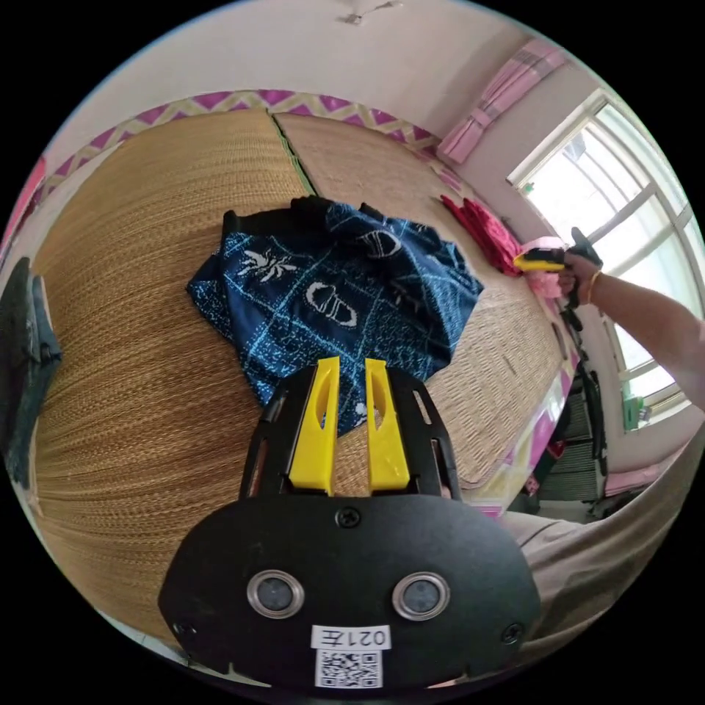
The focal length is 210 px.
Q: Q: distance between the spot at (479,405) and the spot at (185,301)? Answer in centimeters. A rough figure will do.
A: 50 cm.
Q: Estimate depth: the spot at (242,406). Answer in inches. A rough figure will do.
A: 8 in.
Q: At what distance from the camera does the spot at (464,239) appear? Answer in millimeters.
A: 582 mm.
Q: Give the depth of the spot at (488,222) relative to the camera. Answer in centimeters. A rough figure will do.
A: 61 cm.
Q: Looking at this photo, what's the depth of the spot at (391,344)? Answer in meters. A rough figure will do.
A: 0.29 m.
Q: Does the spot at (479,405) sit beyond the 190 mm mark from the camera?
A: Yes.
